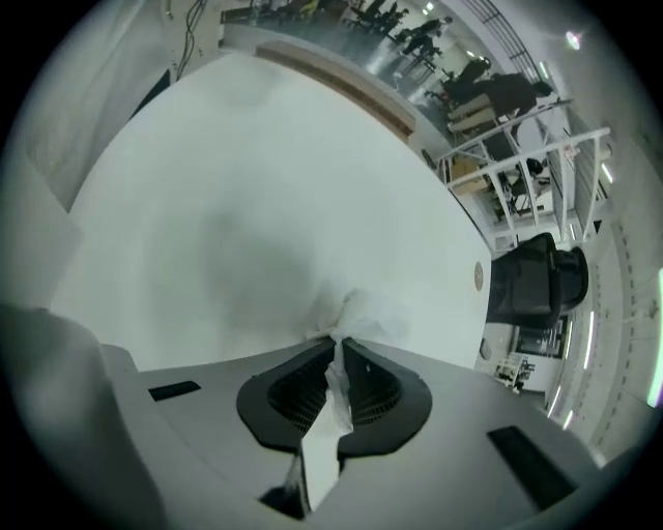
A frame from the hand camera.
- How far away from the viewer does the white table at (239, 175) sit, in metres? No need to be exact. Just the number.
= 0.09
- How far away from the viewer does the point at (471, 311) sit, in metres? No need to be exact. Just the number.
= 0.21
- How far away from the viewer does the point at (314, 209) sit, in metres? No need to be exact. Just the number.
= 0.11
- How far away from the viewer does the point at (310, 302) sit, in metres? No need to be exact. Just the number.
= 0.10
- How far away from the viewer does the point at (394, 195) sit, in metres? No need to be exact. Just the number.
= 0.15
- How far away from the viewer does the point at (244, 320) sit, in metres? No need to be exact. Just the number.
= 0.08
